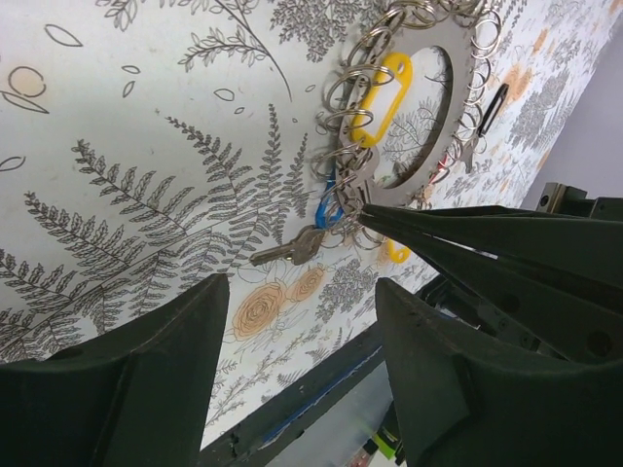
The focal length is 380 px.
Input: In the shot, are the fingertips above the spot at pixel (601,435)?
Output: yes
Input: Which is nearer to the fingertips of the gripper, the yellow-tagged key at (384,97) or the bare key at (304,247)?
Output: the bare key
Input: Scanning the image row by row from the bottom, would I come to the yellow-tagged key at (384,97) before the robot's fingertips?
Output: no
